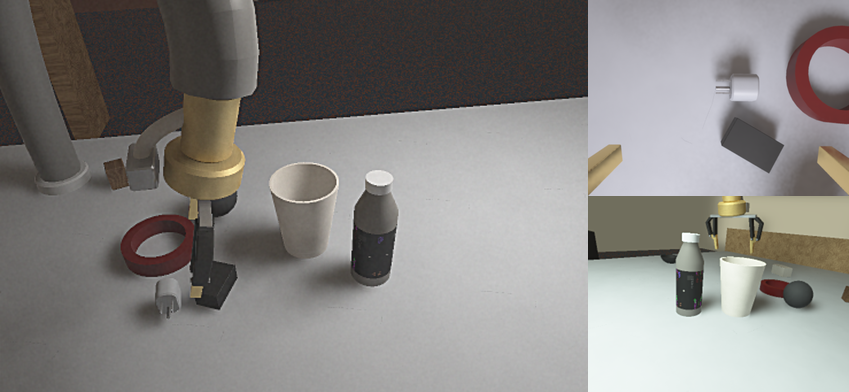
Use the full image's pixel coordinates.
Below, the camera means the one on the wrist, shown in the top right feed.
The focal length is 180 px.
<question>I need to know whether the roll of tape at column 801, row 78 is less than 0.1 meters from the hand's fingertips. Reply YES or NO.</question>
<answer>NO</answer>
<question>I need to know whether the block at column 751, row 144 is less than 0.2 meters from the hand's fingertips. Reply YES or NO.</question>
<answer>YES</answer>
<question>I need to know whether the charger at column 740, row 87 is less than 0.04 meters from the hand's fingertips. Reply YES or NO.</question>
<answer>NO</answer>
